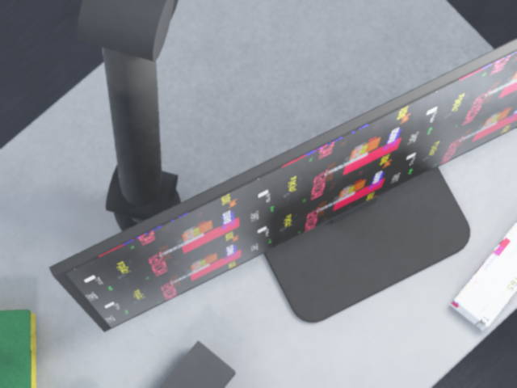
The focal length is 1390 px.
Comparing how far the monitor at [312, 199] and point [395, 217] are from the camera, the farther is point [395, 217].
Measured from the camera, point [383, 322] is 1.53 meters away.
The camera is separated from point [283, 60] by 1.60 meters.
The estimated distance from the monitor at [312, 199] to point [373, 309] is 0.29 meters.
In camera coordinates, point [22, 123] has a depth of 2.26 meters.
